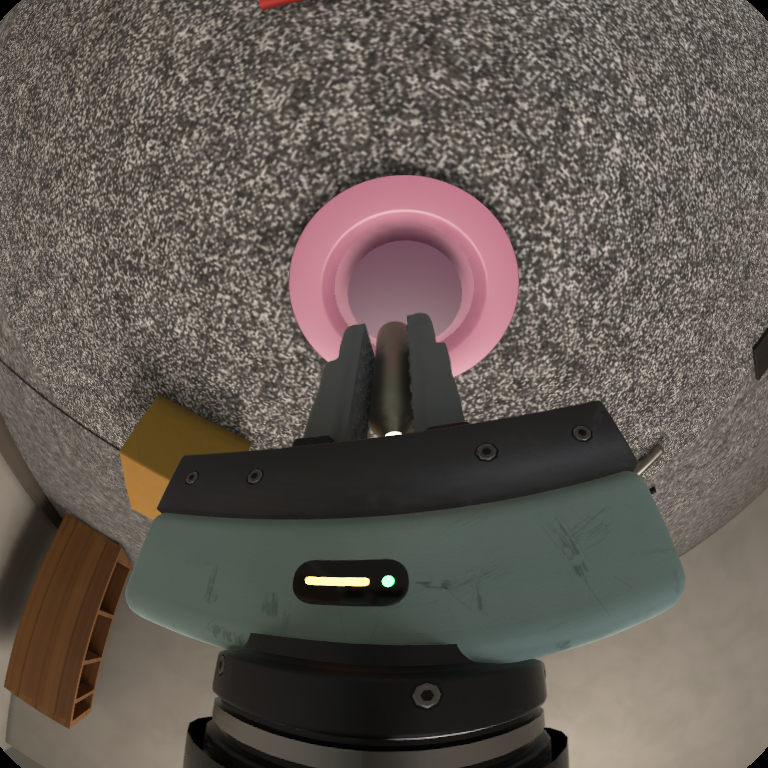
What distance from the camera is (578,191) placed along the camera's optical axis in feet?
0.994

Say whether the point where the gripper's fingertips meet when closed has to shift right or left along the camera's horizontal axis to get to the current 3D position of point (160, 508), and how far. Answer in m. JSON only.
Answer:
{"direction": "left", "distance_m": 0.060}

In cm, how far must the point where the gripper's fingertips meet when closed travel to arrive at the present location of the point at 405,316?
26.0

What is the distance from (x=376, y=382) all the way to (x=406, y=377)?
0.013 m

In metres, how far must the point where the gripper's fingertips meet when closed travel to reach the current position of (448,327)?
0.299

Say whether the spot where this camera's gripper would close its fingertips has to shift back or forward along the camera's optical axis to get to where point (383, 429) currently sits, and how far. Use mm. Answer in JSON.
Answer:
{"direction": "back", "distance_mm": 37}

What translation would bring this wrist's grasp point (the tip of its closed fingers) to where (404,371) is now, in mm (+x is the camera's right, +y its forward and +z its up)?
(6, -19, -17)

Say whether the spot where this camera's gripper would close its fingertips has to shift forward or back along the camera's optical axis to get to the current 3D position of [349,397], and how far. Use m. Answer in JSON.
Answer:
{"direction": "back", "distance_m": 0.047}

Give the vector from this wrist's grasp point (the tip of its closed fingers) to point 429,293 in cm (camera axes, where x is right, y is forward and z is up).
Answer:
(5.3, 23.1, 9.0)

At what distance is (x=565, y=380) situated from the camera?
19.15 inches

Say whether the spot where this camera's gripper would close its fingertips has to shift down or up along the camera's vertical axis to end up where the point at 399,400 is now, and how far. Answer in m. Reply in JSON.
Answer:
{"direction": "down", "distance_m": 0.029}

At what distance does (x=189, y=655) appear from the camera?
1.498 metres

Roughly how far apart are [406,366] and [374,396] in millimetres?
21

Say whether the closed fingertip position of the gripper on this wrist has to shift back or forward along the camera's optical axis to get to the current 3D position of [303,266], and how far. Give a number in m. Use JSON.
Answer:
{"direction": "forward", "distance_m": 0.219}

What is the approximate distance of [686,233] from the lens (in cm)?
30.1

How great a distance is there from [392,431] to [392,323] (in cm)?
7.3

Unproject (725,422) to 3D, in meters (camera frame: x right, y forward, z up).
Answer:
(1.034, 0.558, -0.117)

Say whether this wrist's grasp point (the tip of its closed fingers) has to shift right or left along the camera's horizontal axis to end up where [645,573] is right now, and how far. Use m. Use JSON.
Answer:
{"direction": "right", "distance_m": 0.036}

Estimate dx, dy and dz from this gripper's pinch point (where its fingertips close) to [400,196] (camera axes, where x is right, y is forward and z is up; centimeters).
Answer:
(1.6, 16.6, 18.9)

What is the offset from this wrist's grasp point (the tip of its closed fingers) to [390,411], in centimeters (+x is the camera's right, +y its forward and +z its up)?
(-0.1, -3.6, -3.2)
